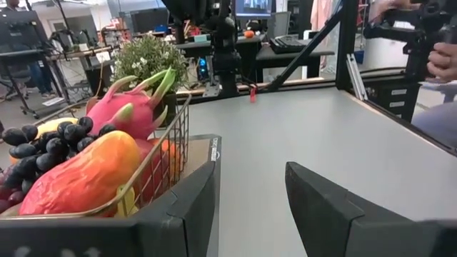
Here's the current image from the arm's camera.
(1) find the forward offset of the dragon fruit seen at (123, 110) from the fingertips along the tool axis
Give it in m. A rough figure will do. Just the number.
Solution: 0.16
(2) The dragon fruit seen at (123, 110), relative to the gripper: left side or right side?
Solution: left
